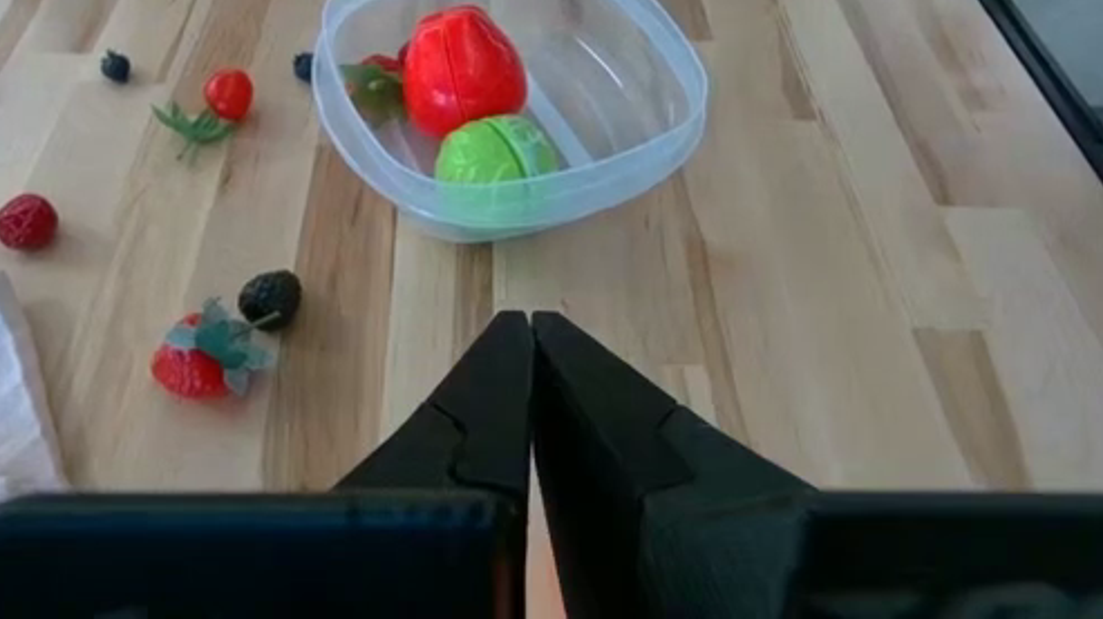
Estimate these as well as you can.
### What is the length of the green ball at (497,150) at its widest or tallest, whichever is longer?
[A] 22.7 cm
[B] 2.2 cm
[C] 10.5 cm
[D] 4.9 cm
[D]

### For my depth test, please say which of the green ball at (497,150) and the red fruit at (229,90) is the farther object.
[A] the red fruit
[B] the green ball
[A]

